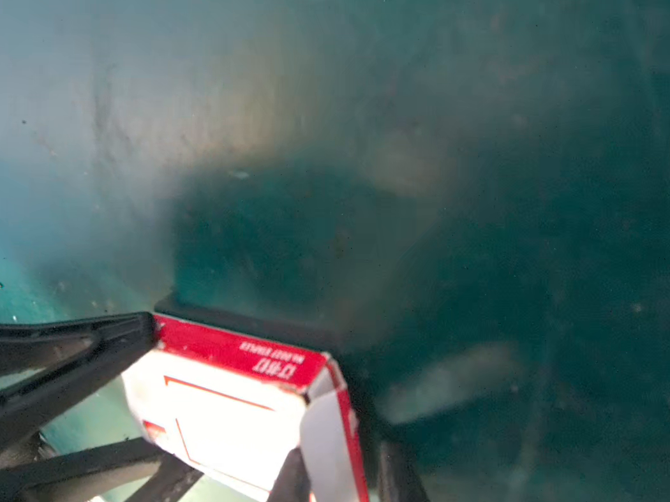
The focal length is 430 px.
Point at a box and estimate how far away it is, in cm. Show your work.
Position in the image: (230, 398)
Edge pixels: (155, 347), (363, 471)
Size in pixels = sqrt((363 - 155)^2 + (471 - 347)^2) = 242 px
Actual size ≈ 5.6 cm
Depth = focal length * actual size / size in pixels = 430 * 5.6 / 242 = 10.0 cm
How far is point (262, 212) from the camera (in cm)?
9.3
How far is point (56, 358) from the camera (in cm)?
10.5
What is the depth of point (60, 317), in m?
0.18
